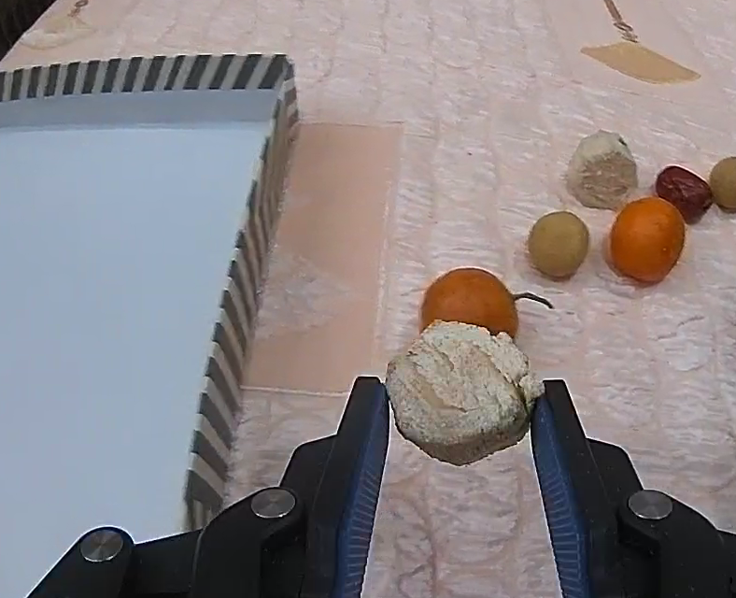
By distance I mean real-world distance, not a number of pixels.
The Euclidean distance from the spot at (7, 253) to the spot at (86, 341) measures 2.8 inches.
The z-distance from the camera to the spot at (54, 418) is 7.3 inches.
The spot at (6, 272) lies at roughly 8.6 inches from the camera.
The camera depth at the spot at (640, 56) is 11.8 inches.
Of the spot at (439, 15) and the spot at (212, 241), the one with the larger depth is the spot at (439, 15).
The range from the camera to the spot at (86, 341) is 7.9 inches.
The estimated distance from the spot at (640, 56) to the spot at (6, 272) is 14.2 inches.
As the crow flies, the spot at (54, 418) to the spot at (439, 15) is 11.6 inches.
